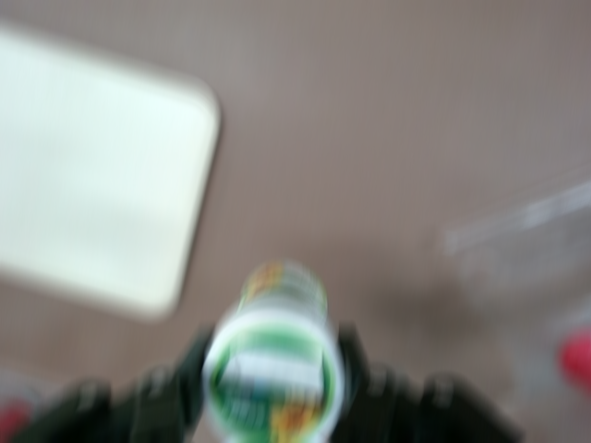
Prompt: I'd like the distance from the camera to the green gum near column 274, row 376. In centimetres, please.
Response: 13.3

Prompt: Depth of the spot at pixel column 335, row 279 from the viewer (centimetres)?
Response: 42.4

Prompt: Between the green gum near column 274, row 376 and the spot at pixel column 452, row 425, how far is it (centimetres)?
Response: 6.6

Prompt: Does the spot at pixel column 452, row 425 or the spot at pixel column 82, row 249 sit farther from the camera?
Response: spot at pixel column 82, row 249

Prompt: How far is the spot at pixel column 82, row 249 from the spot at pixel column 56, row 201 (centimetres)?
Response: 6.3

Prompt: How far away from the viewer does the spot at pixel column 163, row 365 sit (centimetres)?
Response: 45.2

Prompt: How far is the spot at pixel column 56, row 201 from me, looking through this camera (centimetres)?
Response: 41.4

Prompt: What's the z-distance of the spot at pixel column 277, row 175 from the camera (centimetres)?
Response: 40.4

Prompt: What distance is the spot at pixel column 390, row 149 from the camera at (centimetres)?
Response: 39.5

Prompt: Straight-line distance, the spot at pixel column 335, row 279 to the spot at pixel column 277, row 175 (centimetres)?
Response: 14.0

